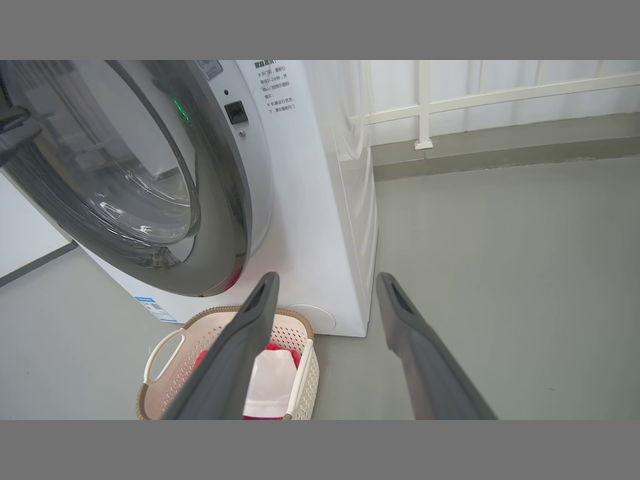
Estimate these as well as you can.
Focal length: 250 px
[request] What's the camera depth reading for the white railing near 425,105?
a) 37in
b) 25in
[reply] a
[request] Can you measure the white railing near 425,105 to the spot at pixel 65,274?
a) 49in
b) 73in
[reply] b
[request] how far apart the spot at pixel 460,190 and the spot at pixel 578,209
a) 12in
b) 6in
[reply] a
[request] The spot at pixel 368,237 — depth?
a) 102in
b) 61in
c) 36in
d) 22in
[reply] d
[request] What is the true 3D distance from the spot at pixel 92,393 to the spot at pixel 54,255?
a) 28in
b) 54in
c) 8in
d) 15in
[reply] b
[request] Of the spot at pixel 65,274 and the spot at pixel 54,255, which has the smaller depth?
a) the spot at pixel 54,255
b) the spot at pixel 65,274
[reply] b
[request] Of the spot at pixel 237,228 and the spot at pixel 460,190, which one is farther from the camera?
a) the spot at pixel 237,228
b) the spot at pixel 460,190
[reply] b
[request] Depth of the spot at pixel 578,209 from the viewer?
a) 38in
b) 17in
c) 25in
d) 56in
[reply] c
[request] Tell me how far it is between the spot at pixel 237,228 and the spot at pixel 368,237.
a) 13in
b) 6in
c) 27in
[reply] a
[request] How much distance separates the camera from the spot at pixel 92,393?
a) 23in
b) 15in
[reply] a
